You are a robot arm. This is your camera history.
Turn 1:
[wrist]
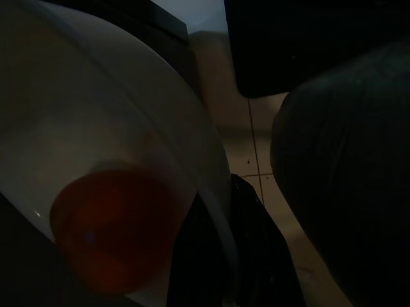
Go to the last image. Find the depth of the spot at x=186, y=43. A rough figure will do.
24 inches
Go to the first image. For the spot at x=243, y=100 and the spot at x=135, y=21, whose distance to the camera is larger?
the spot at x=243, y=100
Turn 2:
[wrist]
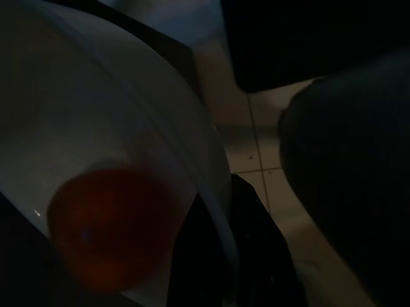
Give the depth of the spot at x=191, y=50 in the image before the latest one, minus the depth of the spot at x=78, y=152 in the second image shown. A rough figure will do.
19 inches
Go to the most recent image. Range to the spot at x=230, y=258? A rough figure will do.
3 inches
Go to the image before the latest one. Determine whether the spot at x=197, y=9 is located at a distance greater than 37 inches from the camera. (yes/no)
no
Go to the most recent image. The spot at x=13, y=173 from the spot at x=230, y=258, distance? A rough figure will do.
6 inches
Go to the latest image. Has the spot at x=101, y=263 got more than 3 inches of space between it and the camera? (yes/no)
yes
